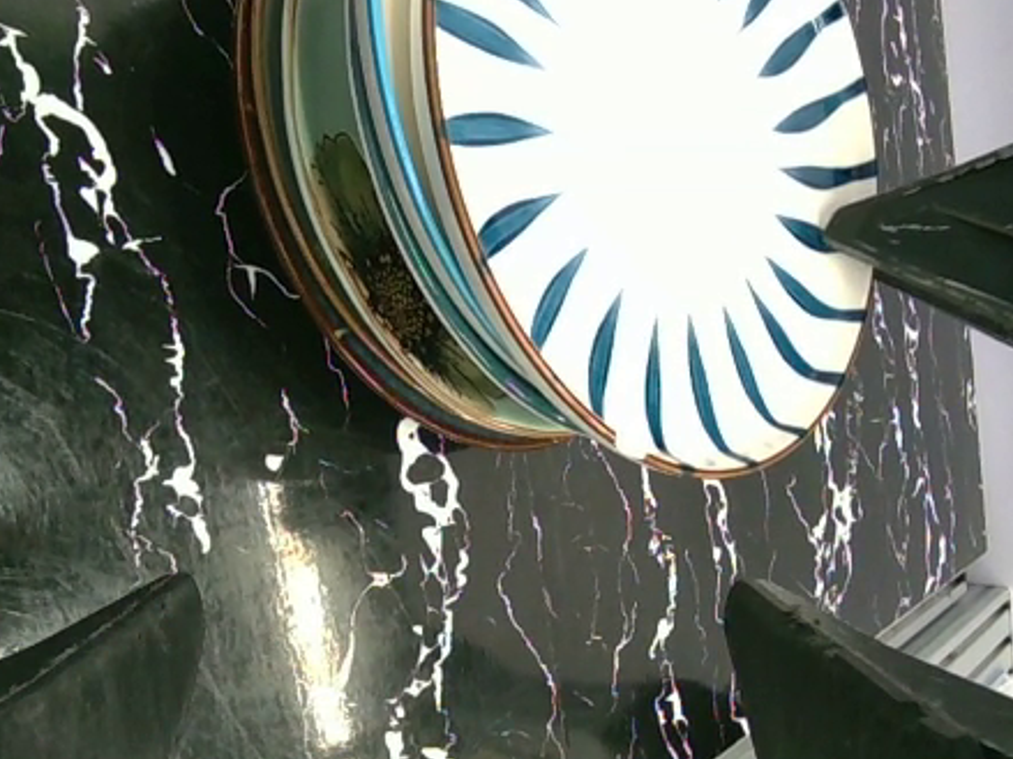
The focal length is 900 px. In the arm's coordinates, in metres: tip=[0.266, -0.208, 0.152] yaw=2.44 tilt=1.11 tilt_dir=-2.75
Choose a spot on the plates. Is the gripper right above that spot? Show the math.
Plates: pixel (663, 183)
Going straight down, the gripper lands at: (124, 572)
Gap right in the picture ≈ 0.124 m
Gap up in the picture ≈ 0.122 m
Picture right, in the arm's axes = (cos(yaw), sin(yaw)) = (cos(2.44), sin(2.44)) = (-0.764, 0.645)
Picture up, in the arm's axes = (-sin(yaw), cos(yaw)) = (-0.645, -0.764)
Move = gap right × picture right + gap up × picture up = 0.124 × (-0.764, 0.645) + 0.122 × (-0.645, -0.764) = (-0.173, -0.013) m
Target = tip + move = (0.266, -0.208) + (-0.173, -0.013) = (0.093, -0.221) m
Length of the move = √((-0.173)² + (-0.013)²) = 0.173 m
Lined up (within 0.02 m)? 0.173 ≥ 0.02, so no
